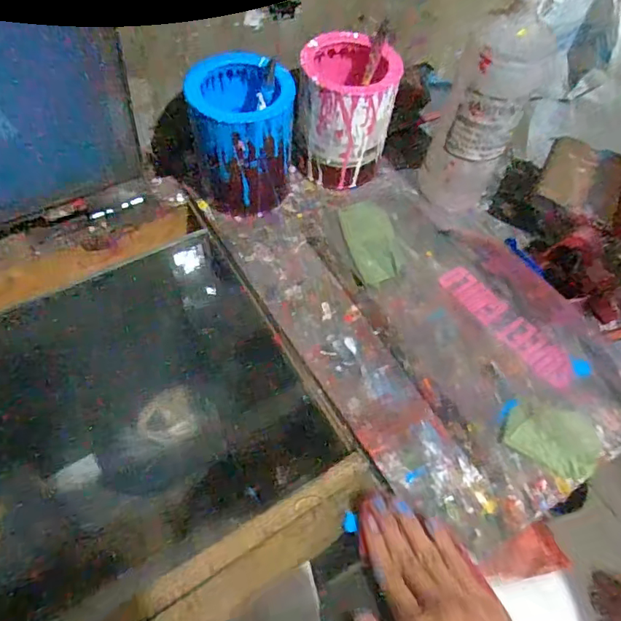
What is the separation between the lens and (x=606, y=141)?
98.4cm

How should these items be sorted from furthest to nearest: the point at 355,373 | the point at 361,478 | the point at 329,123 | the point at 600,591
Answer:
the point at 600,591, the point at 329,123, the point at 355,373, the point at 361,478

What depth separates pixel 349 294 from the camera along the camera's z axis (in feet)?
1.821

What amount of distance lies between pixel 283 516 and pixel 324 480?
47mm

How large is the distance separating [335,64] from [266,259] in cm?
24.9

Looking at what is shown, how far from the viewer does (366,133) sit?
1.868 feet

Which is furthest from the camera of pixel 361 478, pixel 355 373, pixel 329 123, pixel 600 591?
pixel 600 591

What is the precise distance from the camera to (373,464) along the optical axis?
462mm

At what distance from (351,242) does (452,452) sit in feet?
0.841

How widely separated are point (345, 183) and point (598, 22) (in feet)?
2.006

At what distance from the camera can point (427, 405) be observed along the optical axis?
49.3cm

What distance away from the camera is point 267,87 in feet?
1.777

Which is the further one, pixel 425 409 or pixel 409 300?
pixel 409 300

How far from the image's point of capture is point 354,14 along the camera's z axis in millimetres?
675

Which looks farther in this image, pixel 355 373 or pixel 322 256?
pixel 322 256

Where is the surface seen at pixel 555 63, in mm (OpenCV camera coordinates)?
(365, -370, 760)

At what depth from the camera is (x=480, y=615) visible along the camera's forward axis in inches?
14.28

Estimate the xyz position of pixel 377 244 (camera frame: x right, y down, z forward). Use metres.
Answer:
(0.077, -0.076, 0.589)

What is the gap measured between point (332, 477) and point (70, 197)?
0.402 meters

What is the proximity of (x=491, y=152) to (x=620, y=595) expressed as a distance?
3.082 ft

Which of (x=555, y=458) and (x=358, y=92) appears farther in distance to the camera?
(x=358, y=92)

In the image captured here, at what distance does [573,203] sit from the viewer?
56.2cm

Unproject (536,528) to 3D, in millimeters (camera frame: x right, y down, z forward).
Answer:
(316, 305, 713)
